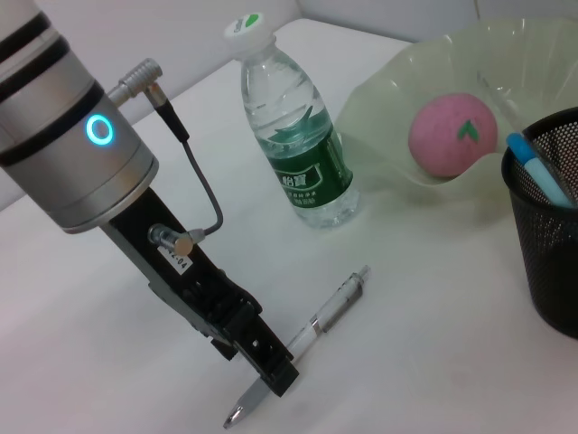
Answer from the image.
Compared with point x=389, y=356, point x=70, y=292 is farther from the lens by 8 inches.
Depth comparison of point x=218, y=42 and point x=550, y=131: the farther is point x=218, y=42.
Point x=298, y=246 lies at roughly 18 inches from the camera.
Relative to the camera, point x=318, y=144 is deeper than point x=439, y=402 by 4 inches.
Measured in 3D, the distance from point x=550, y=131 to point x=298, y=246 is 9 inches.
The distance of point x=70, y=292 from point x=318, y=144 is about 12 inches.
